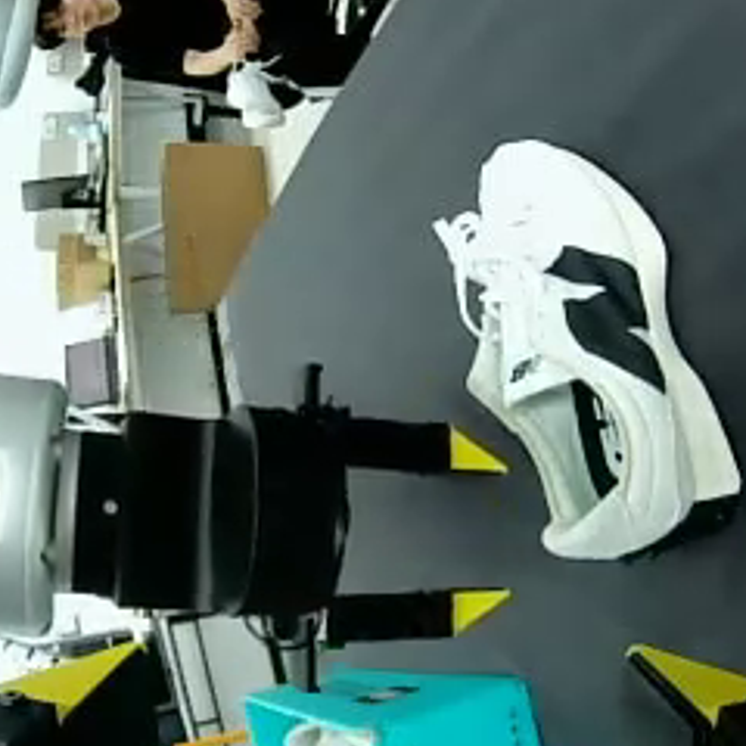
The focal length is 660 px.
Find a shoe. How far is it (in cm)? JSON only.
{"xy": [576, 365], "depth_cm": 34.1}
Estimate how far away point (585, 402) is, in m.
0.404
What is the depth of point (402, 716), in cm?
49.2
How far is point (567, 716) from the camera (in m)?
0.488
